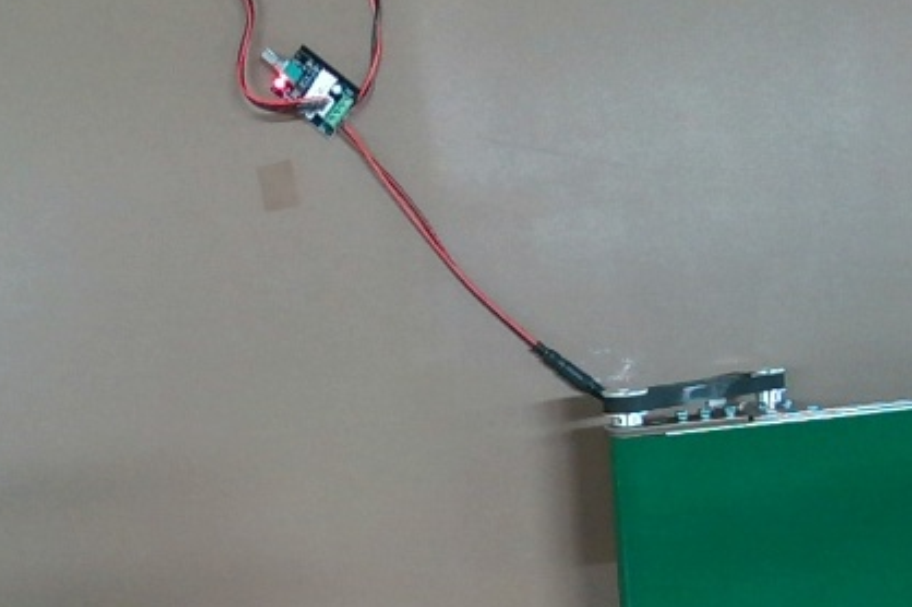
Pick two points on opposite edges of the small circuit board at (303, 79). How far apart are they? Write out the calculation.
True size ≈ 6.4 cm
Endpoints: (268, 50), (345, 115)
Size in the image = √((345 − 268)² + (115 − 50)²) = 101 px
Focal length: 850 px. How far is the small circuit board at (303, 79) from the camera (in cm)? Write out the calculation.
Distance = focal length × true size ÷ size in the image = 850 × 6.4 ÷ 101 = 53.9 cm
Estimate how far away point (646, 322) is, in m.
0.561
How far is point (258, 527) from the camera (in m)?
0.583
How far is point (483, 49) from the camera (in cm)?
53.9
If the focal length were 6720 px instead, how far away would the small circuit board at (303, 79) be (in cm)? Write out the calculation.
Distance = focal length × true size ÷ size in the image = 6720 × 6.4 ÷ 101 = 425.8 cm
